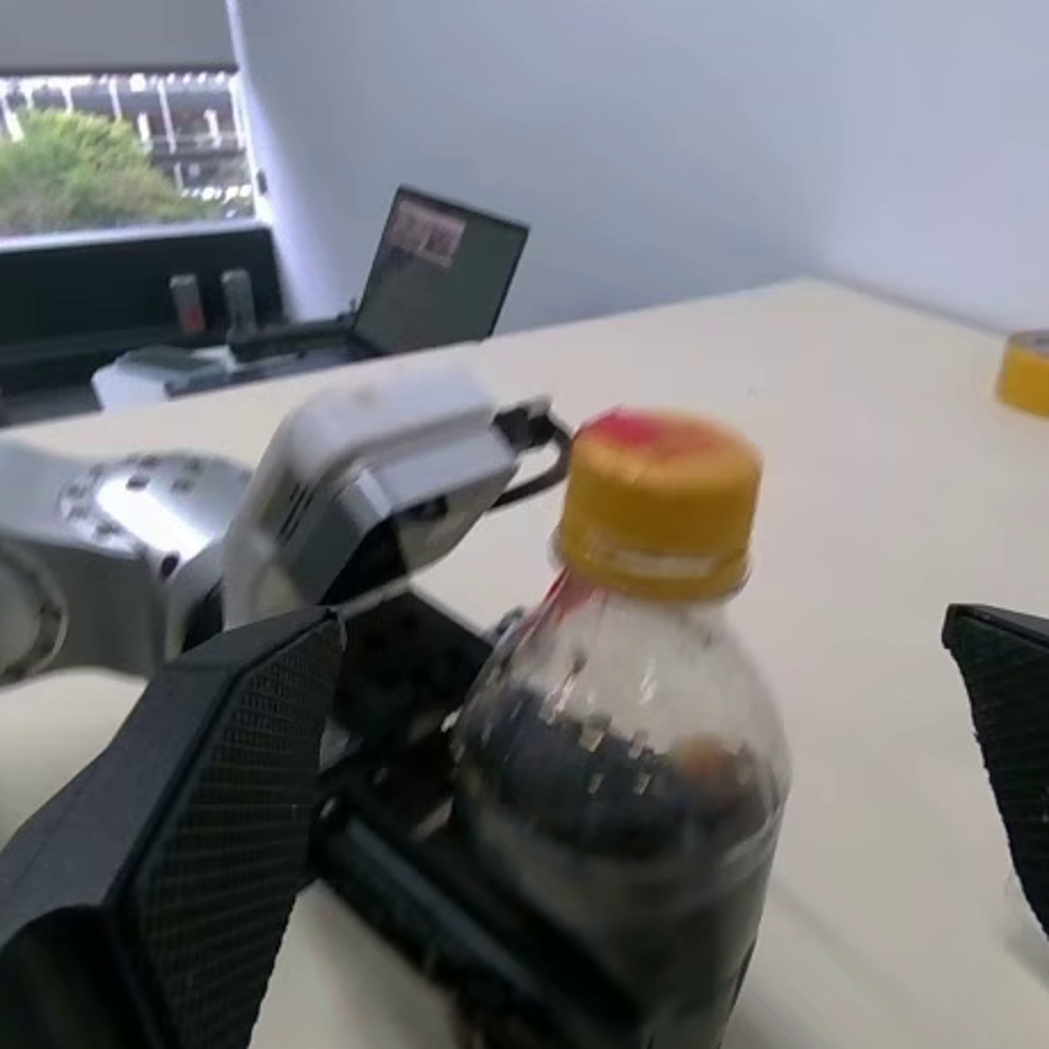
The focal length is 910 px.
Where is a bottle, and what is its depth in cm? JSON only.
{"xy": [679, 839], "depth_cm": 14.7}
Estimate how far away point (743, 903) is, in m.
0.165
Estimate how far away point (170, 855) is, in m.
0.061
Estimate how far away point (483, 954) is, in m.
0.162
